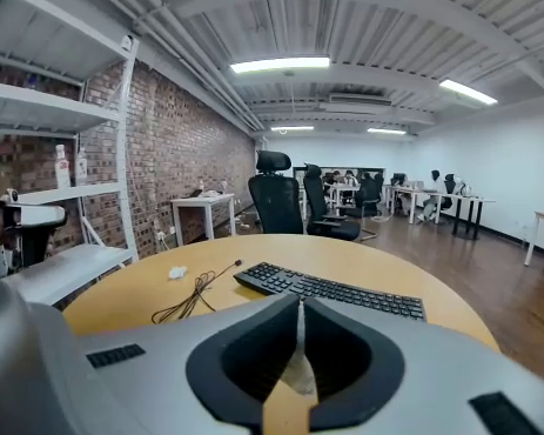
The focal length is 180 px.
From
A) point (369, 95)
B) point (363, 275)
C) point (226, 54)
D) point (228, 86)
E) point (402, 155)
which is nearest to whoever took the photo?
point (363, 275)

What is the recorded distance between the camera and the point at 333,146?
183.78 inches

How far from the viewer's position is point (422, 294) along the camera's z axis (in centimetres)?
31.1

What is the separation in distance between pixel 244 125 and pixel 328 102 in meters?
2.346

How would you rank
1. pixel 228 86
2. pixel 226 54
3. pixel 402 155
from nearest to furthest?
pixel 226 54 < pixel 228 86 < pixel 402 155

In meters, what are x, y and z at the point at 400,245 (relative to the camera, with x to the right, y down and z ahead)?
(1.867, 0.431, 2.191)

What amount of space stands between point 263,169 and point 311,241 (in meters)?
0.827

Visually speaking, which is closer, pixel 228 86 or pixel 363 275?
pixel 363 275

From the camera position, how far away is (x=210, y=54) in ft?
6.775

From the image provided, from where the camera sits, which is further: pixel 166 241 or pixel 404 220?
pixel 404 220

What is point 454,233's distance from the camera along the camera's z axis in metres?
2.233

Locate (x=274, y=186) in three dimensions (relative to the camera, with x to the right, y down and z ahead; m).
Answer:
(0.015, -0.238, 1.354)

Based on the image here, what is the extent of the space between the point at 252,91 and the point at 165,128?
2.242m

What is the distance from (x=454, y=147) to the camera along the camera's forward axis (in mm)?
2586

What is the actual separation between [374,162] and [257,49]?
415.7cm

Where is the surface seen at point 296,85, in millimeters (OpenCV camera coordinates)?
(407, -2635, 3014)

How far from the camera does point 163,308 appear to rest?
36.6cm

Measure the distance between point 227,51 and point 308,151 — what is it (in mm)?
3352

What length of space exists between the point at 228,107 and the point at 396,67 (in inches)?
131.07

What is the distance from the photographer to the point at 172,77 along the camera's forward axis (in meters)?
1.826

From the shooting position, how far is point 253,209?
503.0 centimetres

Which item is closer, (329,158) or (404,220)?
(404,220)

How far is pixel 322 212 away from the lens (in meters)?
1.956
